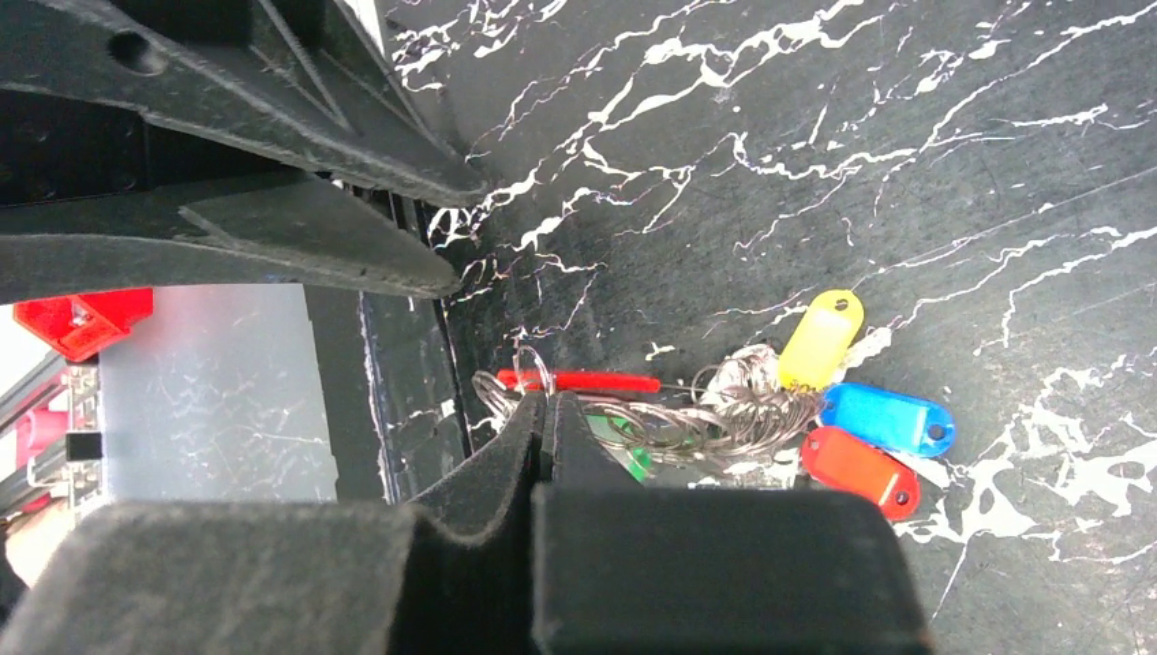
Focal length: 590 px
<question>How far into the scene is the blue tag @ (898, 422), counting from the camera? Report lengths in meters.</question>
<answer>About 0.227 meters</answer>
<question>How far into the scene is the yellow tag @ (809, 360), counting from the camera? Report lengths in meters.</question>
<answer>About 0.251 meters</answer>
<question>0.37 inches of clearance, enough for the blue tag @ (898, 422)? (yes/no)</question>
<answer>No</answer>
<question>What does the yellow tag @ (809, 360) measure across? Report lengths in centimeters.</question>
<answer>About 2.2 centimeters</answer>
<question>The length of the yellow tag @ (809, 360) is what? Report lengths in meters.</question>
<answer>About 0.046 meters</answer>
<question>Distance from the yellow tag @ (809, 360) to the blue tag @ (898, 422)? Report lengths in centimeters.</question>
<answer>About 4.1 centimeters</answer>
